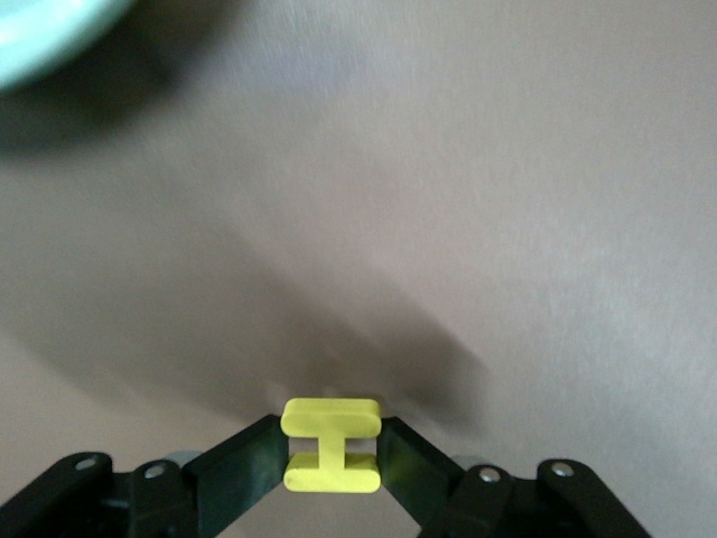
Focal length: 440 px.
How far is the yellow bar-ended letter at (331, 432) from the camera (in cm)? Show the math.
Actual size ≈ 3.1 cm
Edges: (331, 398), (331, 492)
Size in the image = 492 - 398 = 94 px
Distance from the camera = focal length · actual size / size in the image = 440 · 3.1 / 94 = 14.5 cm
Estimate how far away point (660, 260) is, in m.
0.137
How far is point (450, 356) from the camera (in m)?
0.149
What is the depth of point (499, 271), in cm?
14.2
